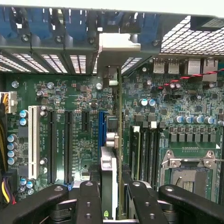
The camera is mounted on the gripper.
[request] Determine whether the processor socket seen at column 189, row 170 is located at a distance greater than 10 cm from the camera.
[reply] Yes
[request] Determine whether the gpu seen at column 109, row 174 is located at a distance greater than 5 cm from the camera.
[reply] Yes
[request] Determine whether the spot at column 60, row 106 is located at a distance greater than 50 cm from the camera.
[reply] No
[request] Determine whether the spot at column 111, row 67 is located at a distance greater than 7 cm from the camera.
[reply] Yes
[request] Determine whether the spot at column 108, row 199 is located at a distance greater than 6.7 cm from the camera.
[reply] Yes
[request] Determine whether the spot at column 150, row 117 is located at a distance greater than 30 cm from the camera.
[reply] No
